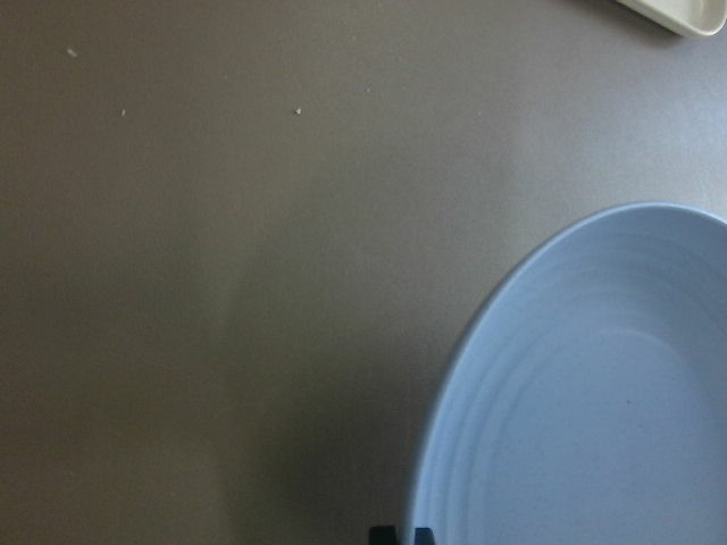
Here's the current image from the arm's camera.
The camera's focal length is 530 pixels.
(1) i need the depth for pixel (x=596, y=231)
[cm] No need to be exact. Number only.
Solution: 19
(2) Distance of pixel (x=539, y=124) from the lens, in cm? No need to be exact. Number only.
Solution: 27
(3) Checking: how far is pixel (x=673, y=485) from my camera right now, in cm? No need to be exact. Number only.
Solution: 22
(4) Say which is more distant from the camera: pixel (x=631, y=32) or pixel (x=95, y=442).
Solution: pixel (x=631, y=32)
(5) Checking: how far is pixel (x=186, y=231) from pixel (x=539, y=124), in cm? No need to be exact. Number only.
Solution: 19
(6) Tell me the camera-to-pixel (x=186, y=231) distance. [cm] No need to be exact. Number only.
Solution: 19
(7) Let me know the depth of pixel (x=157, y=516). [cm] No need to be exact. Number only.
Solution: 18
